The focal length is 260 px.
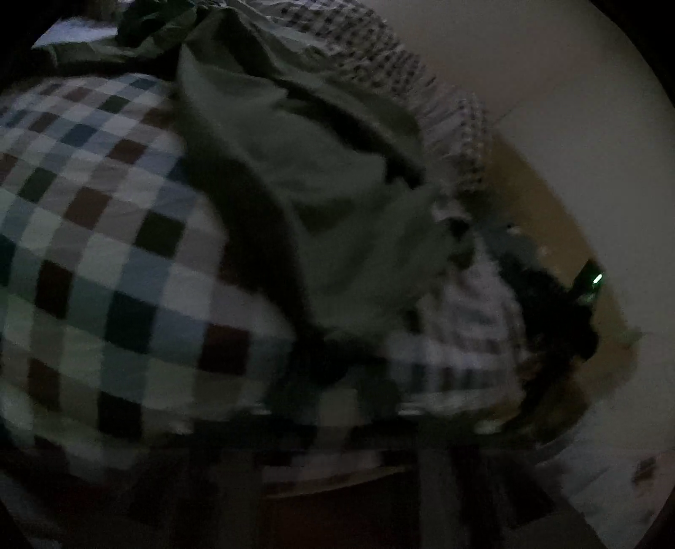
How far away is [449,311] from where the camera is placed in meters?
0.286

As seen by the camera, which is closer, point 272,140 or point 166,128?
point 166,128

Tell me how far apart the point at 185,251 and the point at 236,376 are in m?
0.071

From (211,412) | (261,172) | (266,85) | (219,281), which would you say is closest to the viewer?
(211,412)

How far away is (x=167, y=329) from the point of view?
4.12 inches

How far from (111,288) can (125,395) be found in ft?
0.166

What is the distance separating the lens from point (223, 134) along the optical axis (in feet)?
0.479

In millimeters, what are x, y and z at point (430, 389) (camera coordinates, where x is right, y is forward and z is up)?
(83, 200, -83)

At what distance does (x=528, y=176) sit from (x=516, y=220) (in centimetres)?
27.6

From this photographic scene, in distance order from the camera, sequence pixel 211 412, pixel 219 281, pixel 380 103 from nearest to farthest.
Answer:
pixel 211 412 < pixel 219 281 < pixel 380 103

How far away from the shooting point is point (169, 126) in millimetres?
135

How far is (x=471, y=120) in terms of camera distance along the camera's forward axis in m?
0.685

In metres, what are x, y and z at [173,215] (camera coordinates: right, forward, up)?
(-0.090, 0.122, 0.043)

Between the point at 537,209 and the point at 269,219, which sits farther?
the point at 537,209

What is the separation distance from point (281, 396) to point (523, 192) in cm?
133.4

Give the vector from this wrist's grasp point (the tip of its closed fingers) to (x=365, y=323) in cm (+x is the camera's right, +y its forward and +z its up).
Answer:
(2.2, 3.8, 1.4)

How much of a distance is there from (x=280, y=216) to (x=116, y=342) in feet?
0.378

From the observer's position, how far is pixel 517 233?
29.29 inches

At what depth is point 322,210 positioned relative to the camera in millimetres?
178

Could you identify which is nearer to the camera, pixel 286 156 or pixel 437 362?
pixel 286 156

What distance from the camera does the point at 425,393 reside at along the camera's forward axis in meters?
0.195

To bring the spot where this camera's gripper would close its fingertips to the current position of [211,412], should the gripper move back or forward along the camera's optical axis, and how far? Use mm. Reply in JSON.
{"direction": "back", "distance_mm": 25}

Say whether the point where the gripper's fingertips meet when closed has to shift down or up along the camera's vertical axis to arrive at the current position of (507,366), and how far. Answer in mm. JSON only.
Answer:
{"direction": "down", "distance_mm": 92}

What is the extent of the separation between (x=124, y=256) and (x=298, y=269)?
0.100 m

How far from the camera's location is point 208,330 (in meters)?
0.117

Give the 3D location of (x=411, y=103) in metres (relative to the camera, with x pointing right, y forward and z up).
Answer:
(0.282, 0.721, 0.680)

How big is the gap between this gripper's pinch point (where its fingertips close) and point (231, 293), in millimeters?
64
